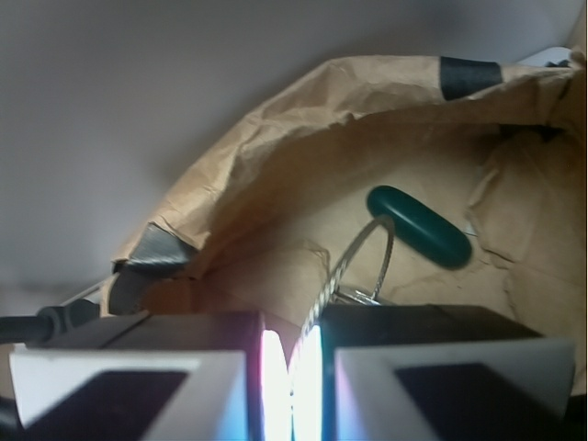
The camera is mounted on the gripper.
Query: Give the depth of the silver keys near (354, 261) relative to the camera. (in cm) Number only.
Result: 20.6
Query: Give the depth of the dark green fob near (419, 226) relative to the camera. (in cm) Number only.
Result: 18.6
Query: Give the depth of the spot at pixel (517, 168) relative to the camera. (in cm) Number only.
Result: 18.2
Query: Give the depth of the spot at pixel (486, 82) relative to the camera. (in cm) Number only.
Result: 10.6
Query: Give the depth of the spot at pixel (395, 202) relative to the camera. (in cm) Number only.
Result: 19.5
